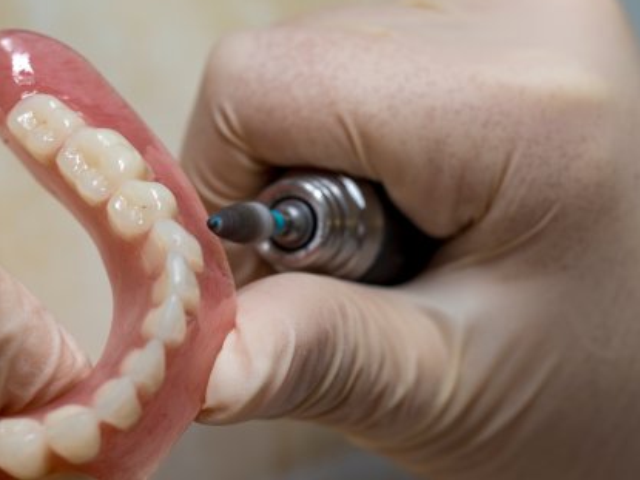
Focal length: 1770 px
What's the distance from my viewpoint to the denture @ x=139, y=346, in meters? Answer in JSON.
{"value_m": 0.264}
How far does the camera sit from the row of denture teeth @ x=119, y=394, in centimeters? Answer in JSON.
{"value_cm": 25.7}
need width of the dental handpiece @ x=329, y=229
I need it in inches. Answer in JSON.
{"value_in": 0.7}
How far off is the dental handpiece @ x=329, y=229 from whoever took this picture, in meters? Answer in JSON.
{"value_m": 0.316}
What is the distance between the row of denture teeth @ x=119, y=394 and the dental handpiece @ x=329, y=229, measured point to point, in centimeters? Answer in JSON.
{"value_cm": 7.5}
